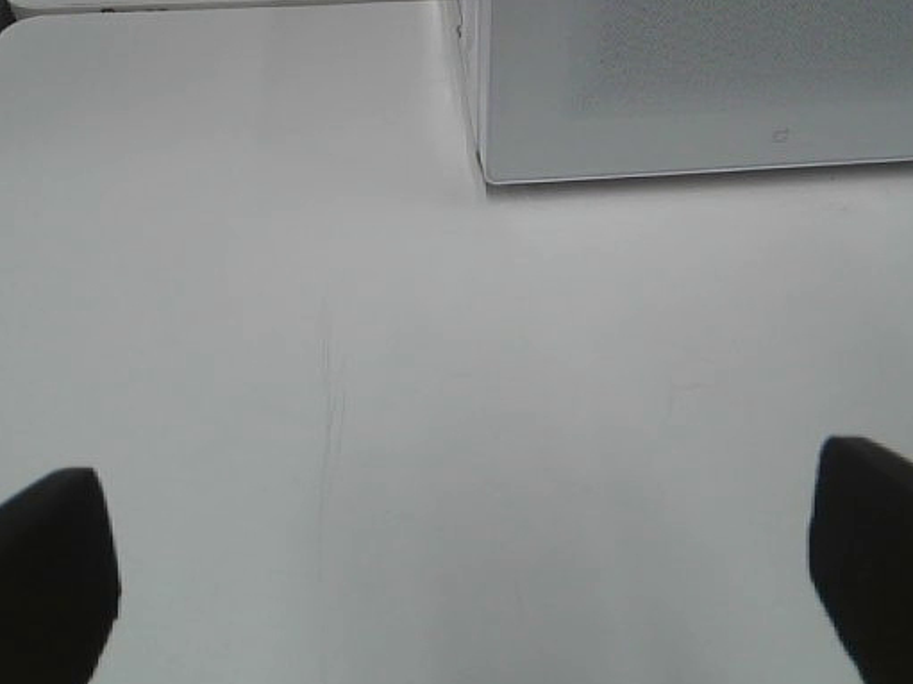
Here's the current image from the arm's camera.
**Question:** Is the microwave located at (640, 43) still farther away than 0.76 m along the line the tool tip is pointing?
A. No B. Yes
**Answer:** A

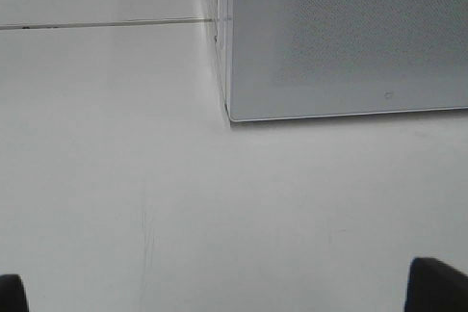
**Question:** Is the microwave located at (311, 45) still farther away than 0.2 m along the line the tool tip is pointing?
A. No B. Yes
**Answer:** B

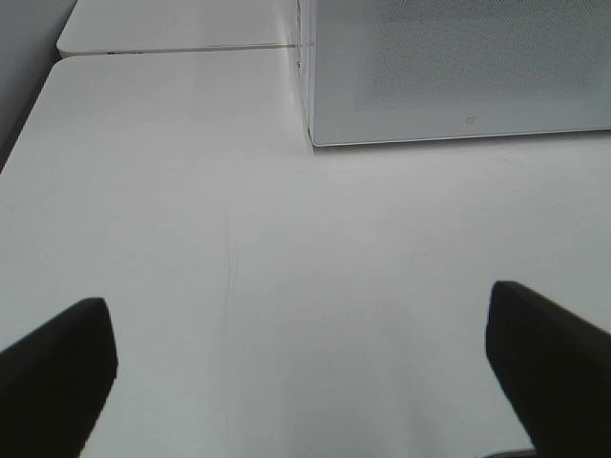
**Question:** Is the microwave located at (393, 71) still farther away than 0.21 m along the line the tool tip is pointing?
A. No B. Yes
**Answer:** B

